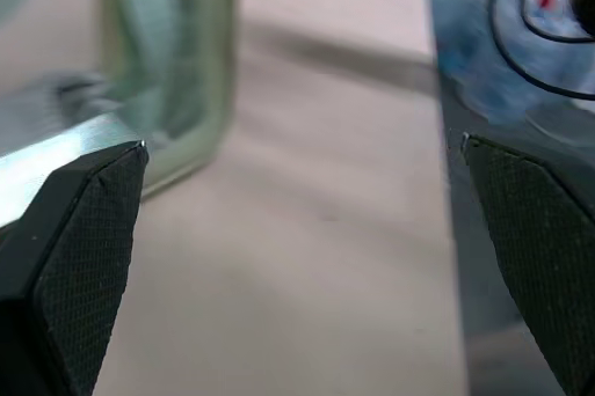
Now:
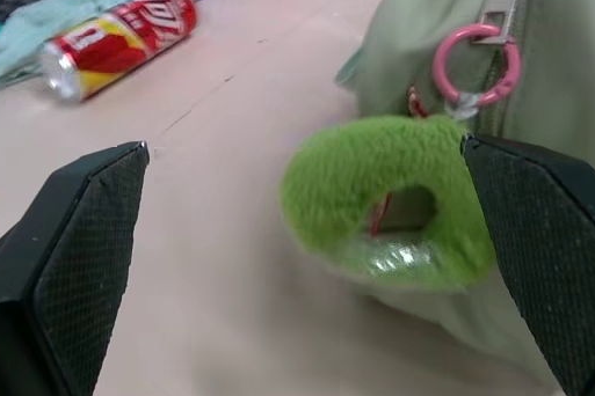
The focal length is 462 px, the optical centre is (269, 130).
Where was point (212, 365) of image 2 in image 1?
out of view
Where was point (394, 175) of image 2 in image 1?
out of view
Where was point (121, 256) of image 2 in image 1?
on the gripper
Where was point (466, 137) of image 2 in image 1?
on the gripper
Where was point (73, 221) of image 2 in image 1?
on the gripper
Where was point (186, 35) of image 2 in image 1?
out of view
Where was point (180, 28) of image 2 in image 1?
out of view
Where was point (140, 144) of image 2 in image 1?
on the gripper
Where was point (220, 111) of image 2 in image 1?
out of view
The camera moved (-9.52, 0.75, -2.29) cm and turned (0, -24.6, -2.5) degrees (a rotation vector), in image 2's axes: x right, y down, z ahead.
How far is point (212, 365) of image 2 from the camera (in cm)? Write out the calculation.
Match in image 1: out of view, so can't triangulate
Depth ≈ 20.0 cm
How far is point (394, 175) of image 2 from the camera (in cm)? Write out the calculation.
Match in image 1: out of view, so can't triangulate
Depth ≈ 12.0 cm
